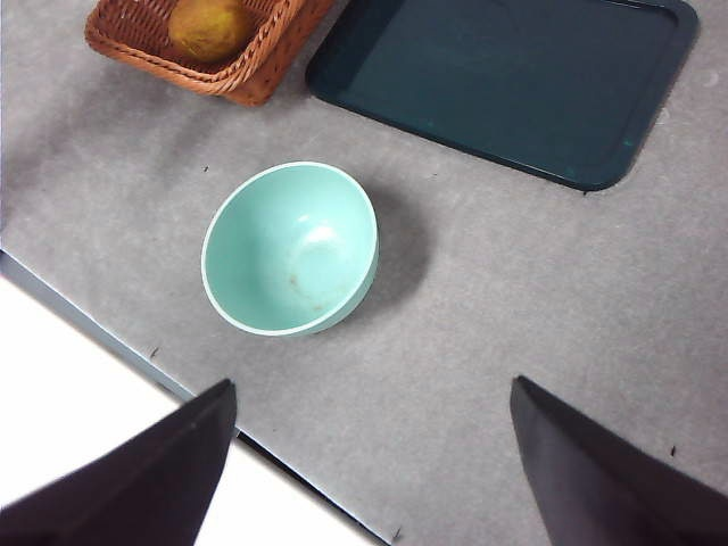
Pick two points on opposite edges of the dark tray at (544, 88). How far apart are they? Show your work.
True size ≈ 25.7 cm
Opposite edges: (317, 95), (663, 95)
Size in the image = 663 - 317 = 346 px
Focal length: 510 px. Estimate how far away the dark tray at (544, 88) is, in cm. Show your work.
Distance from the camera = focal length * true size / size in the image = 510 * 25.7 / 346 = 37.9 cm
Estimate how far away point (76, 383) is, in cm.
39.8
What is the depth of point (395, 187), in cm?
38.6
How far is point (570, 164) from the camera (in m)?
0.35
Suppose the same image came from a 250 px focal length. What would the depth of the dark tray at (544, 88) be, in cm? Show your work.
Distance from the camera = focal length * true size / size in the image = 250 * 25.7 / 346 = 18.6 cm
